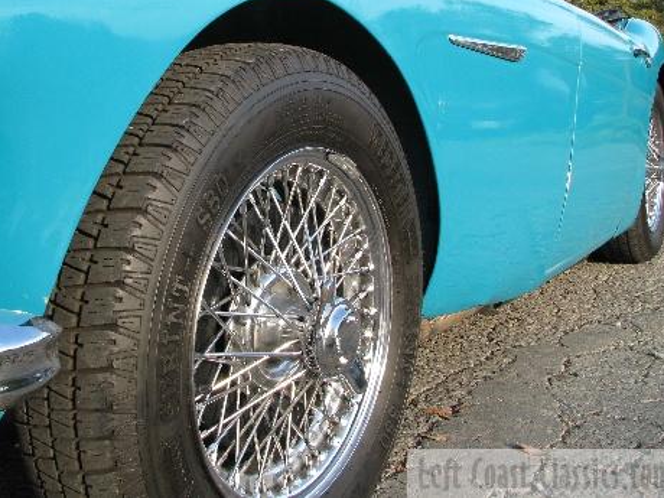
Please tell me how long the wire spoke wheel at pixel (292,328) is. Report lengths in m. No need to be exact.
0.4
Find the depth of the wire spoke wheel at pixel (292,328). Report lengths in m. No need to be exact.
1.7
